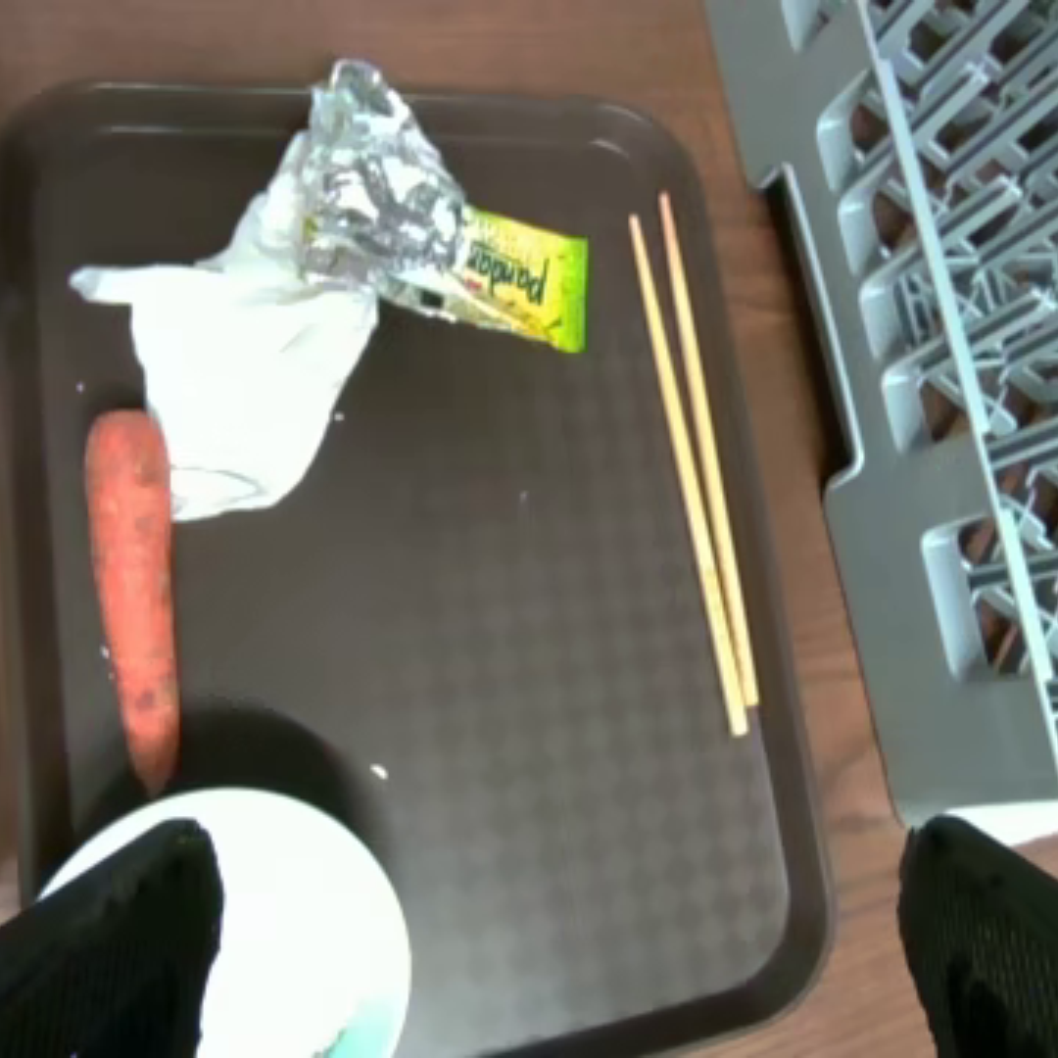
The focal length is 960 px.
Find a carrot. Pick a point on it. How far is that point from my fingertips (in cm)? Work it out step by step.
Where the fingertips would meet: pixel (556, 868), depth ≈ 9.5 cm
Carrot: pixel (130, 504), depth ≈ 33.6 cm
Forward = object depth - fingertip depth = 33.6 - 9.5 = 24.1 cm
Right of the fingertips ≈ -15.3 cm
Down from the fingertips ≈ -4.3 cm
Straight-line distance = sqrt(forward^2 + right^2 + down^2) = sqrt(24.1^2 + (-15.3)^2 + (-4.3)^2) = 28.9 cm
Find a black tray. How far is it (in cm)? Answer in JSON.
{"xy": [445, 633], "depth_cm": 38.4}
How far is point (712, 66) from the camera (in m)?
0.48
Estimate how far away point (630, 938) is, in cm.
38.1
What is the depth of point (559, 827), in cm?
38.2
